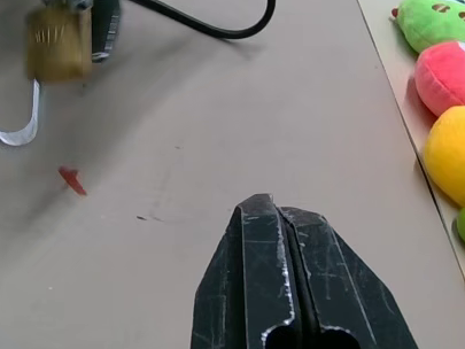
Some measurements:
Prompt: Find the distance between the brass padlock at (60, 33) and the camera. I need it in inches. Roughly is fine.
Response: The distance from the camera to the brass padlock at (60, 33) is 6 inches.

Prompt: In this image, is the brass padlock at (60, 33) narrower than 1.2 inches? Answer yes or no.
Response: yes

